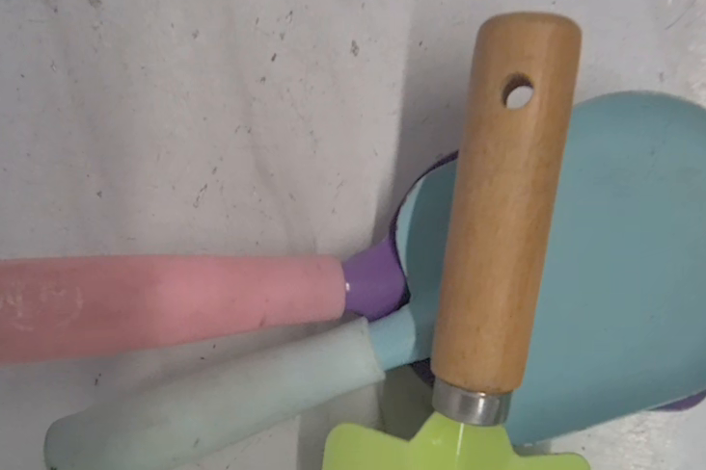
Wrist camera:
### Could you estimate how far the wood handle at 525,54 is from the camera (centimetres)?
13.5

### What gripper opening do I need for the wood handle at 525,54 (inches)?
0.8

